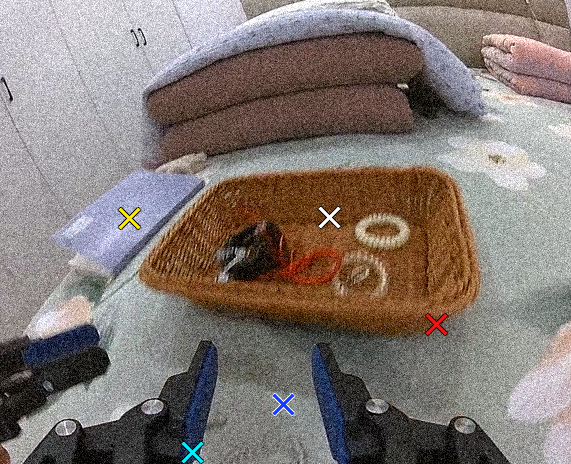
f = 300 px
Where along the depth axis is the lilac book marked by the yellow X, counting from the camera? 45.9cm.
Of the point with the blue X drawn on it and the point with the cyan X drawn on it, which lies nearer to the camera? The point with the cyan X drawn on it.
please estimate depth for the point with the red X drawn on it 20.9cm.
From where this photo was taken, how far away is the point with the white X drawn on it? 33.6cm.
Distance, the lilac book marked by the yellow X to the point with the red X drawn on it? 46.8cm.
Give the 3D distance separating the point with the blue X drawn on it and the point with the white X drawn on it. 20.8cm.
